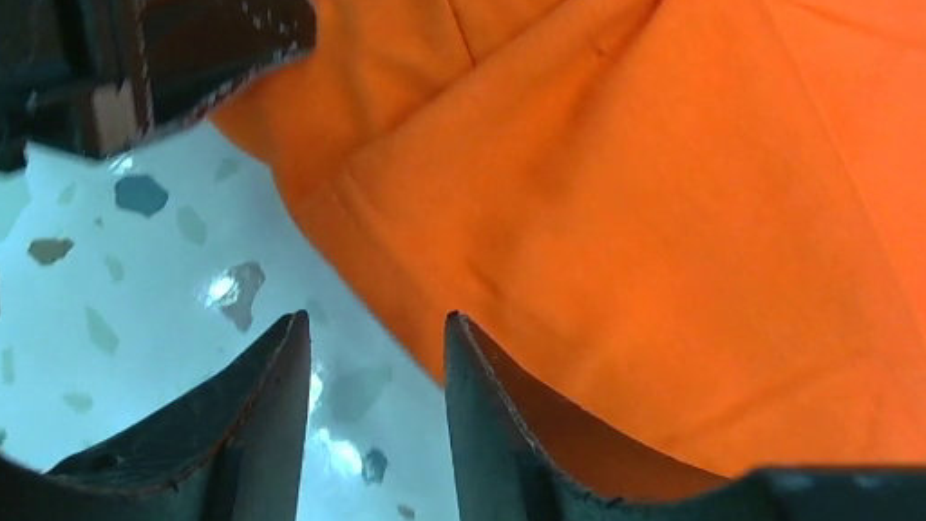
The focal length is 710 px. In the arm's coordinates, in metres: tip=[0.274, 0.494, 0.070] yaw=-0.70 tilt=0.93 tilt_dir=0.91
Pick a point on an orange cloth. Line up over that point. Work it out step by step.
Orange cloth: pixel (614, 111)
Spot straight below the gripper: (383, 325)
Offset right in the picture: about 0.055 m
Offset up in the picture: about 0.051 m
Picture right, in the arm's axes = (cos(yaw), sin(yaw)) = (cos(-0.70), sin(-0.70)) = (0.765, -0.644)
Picture up, in the arm's axes = (-sin(yaw), cos(yaw)) = (0.644, 0.765)
Move = offset right * picture right + offset up * picture up = 0.055 * (0.765, -0.644) + 0.051 * (0.644, 0.765) = (0.075, 0.004) m
New position = tip + move = (0.274, 0.494) + (0.075, 0.004) = (0.349, 0.498) m
Length of the move = sqrt(0.075^2 + 0.004^2) = 0.075 m
Already lined up (within 0.02 m)? 0.075 >= 0.02, so no
